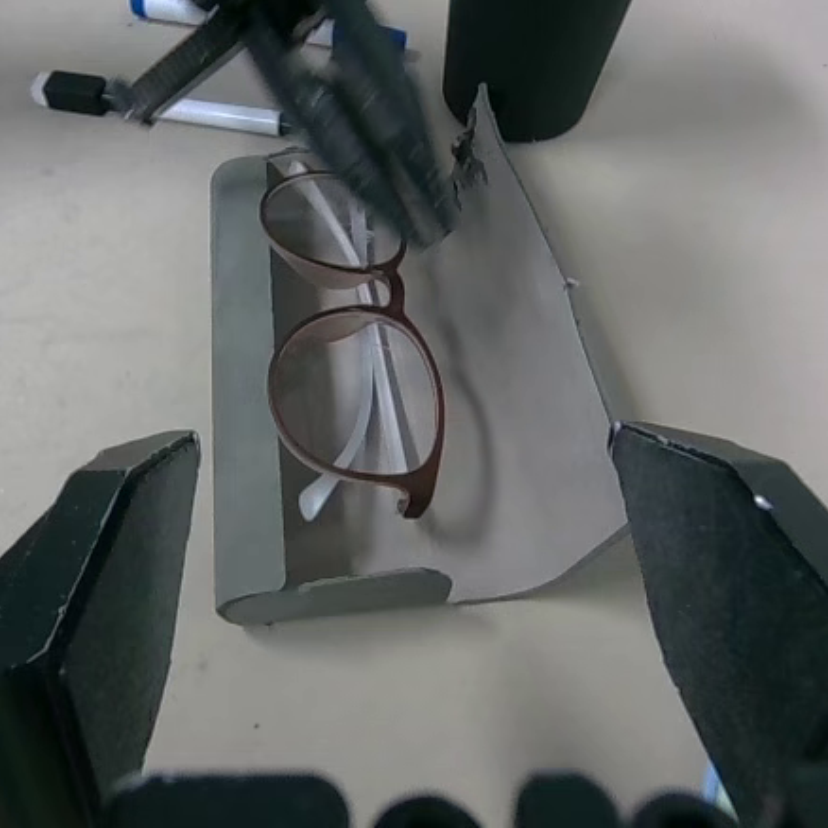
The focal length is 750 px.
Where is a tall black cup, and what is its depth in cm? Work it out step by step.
Location: (545, 16)
Endpoints: (449, 20), (617, 34)
Size in the image = √((617 − 449)² + (34 − 20)²) = 169 px
True size ≈ 5.7 cm
Depth = focal length × true size ÷ size in the image = 750 × 5.7 ÷ 169 = 25.3 cm
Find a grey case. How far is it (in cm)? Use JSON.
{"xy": [479, 431], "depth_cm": 21.2}
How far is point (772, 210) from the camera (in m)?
0.259
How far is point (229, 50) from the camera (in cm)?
19.3
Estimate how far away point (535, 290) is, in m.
0.228
